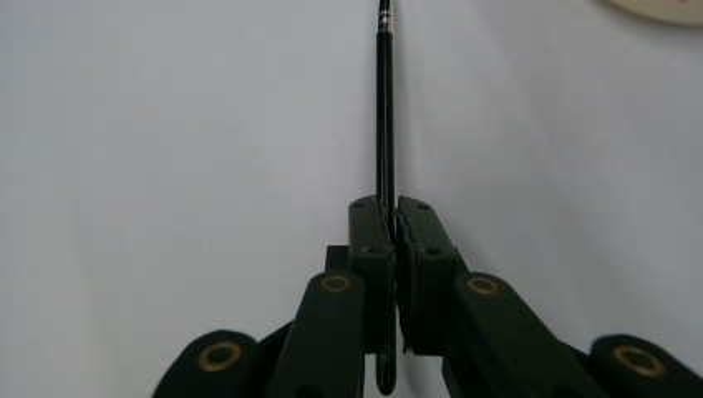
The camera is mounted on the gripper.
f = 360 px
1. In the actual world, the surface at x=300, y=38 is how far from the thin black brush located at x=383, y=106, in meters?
0.044
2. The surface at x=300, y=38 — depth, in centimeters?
13.9
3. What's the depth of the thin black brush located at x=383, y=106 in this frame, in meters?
0.126
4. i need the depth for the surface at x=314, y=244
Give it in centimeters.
12.1
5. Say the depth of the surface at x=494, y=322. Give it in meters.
0.058
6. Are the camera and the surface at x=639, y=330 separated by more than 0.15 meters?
No
